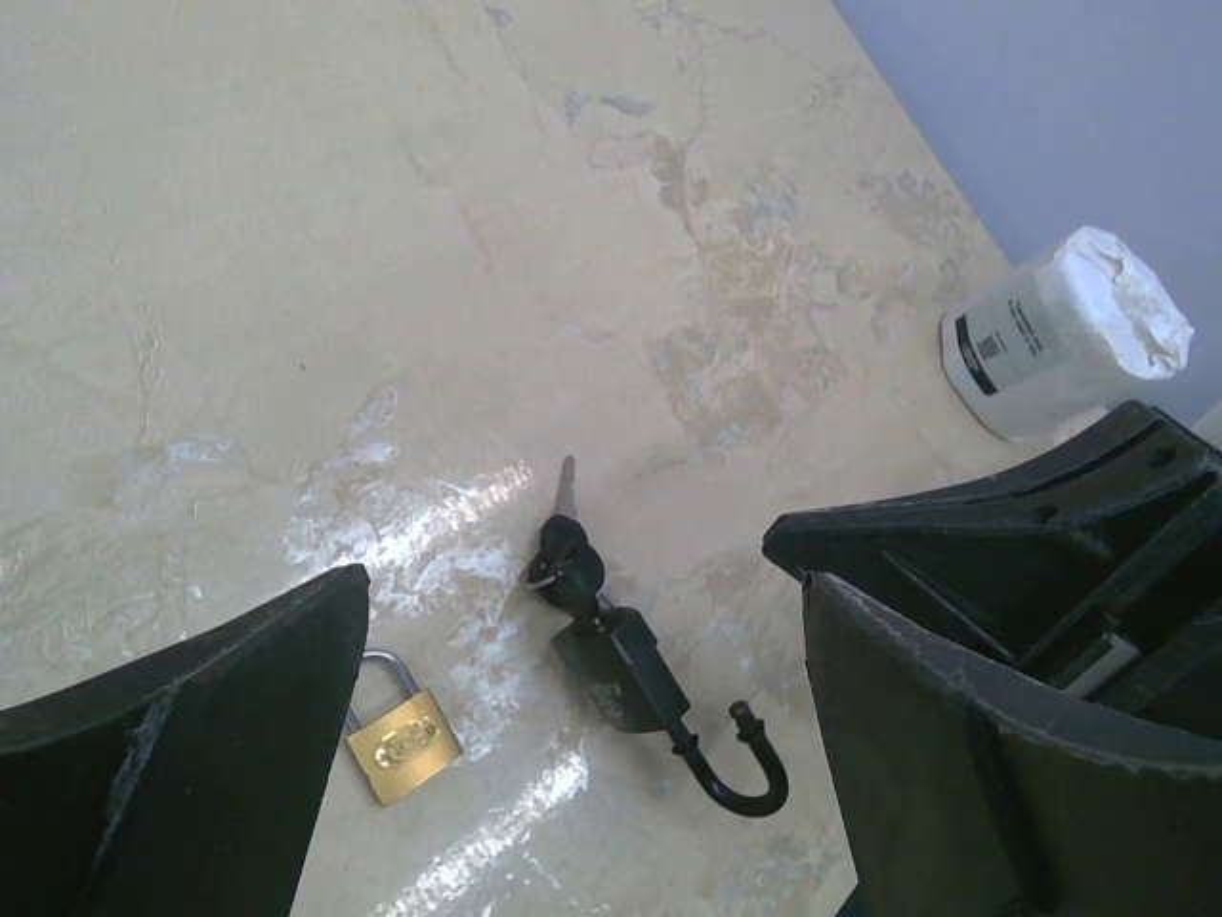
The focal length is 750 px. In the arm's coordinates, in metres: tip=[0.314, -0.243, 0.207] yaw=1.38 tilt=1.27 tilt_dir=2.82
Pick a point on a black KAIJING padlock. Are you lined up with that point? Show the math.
Black KAIJING padlock: pixel (608, 644)
Going straight down, the gripper lands at: (411, 685)
Offset right in the image ≈ 0.071 m
Offset up in the image ≈ 0.017 m
Image right, in the arm's axes = (cos(yaw), sin(yaw)) = (cos(1.38), sin(1.38)) = (0.190, 0.982)
Image up, in the arm's axes = (-sin(yaw), cos(yaw)) = (-0.982, 0.190)
Move = offset right × image right + offset up × image up = 0.071 × (0.190, 0.982) + 0.017 × (-0.982, 0.190) = (-0.003, 0.073) m
Target = tip + move = (0.314, -0.243) + (-0.003, 0.073) = (0.311, -0.170) m
Length of the move = √((-0.003)² + 0.073²) = 0.073 m
Lined up (within 0.02 m)? 0.073 ≥ 0.02, so no
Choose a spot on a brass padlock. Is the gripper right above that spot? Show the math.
Brass padlock: pixel (409, 744)
Going straight down, the gripper lands at: (411, 685)
Offset right in the image ≈ 0.000 m
Offset up in the image ≈ -0.023 m
Image right, in the arm's axes = (cos(yaw), sin(yaw)) = (cos(1.38), sin(1.38)) = (0.190, 0.982)
Image up, in the arm's axes = (-sin(yaw), cos(yaw)) = (-0.982, 0.190)
Move = offset right × image right + offset up × image up = 0.000 × (0.190, 0.982) + (-0.023) × (-0.982, 0.190) = (0.023, -0.004) m
Target = tip + move = (0.314, -0.243) + (0.023, -0.004) = (0.337, -0.247) m
Length of the move = √(0.023² + (-0.004)²) = 0.023 m
Lined up (within 0.02 m)? 0.023 ≥ 0.02, so no
